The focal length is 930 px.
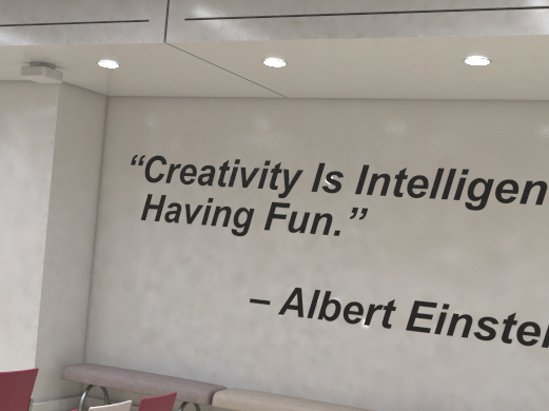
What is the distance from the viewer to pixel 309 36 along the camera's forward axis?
6891mm

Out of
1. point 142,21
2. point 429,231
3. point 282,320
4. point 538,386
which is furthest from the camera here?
point 282,320

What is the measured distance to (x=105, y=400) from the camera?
33.0ft

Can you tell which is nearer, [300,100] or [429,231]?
[429,231]

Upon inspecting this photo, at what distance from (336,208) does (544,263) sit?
2.06 m

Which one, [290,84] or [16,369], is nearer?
[290,84]

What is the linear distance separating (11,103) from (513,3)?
5791 millimetres

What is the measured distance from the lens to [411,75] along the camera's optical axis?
785 cm

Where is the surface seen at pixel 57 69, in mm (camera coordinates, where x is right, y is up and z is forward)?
(-2091, 1310, 9045)

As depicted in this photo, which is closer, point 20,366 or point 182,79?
point 182,79

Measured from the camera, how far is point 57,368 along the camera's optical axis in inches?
393

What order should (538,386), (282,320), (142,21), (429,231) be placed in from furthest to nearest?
(282,320)
(429,231)
(538,386)
(142,21)

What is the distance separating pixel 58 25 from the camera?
311 inches

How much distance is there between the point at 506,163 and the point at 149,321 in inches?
162

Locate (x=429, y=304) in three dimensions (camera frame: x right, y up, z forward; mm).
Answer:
(1454, -927, 8770)

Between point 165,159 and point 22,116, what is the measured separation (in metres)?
1.58

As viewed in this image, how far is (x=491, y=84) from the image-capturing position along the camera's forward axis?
313 inches

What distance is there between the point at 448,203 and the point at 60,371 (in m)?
4.52

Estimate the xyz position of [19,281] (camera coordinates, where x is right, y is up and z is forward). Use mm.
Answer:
(-2700, -808, 9806)

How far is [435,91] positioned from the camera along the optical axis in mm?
8466

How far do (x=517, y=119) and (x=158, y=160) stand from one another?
3834 mm

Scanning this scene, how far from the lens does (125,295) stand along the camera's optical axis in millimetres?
10228

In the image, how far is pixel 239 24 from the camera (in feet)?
23.5
